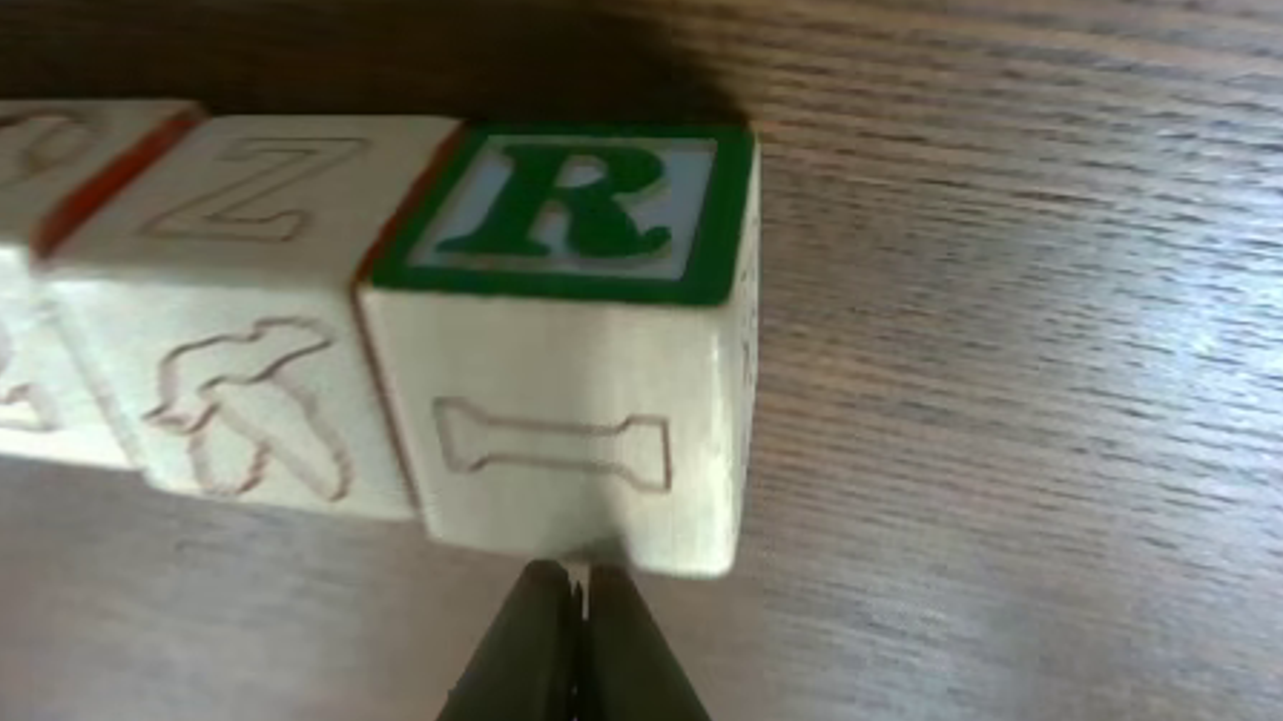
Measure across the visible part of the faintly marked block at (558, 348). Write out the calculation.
Physical size ~ 4.0 cm
Edge pixels: (558, 127), (558, 555)
Size in the image = 555 - 127 = 428 px
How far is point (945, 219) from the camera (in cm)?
9.1
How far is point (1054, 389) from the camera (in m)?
0.10
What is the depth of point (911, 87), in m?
0.09
